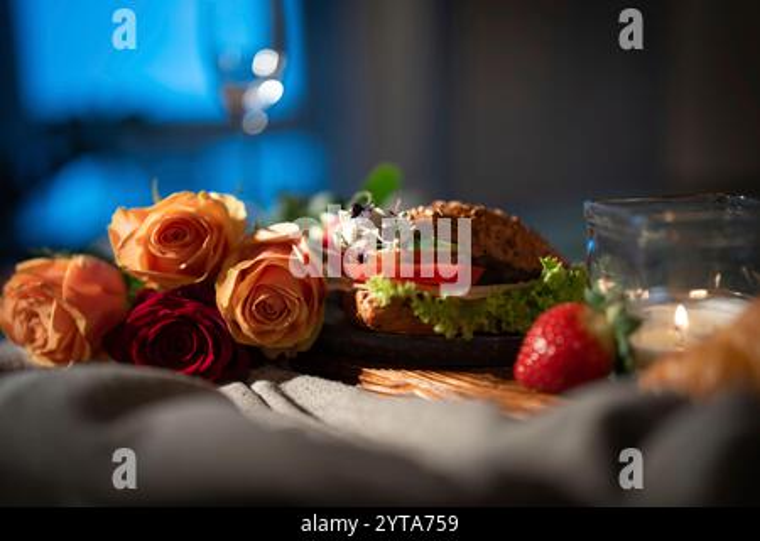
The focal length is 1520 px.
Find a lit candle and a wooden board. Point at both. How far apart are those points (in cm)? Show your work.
Lit candle: at (681, 325), depth ≈ 62.5 cm
Wooden board: at (421, 364), depth ≈ 71.0 cm
Difference across the image ≈ 10.7 cm
Depth difference = 71.0 − 62.5 = 8.5 cm
Distance = √(difference across the image² + depth difference²) = √(10.7² + 8.5²) = 13.7 cm
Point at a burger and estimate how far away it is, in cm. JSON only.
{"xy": [424, 284], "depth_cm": 71.7}
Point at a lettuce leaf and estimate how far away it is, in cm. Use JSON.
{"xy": [488, 306], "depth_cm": 71.0}
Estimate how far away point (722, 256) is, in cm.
64.5
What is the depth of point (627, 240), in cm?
63.5
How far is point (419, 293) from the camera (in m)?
0.712
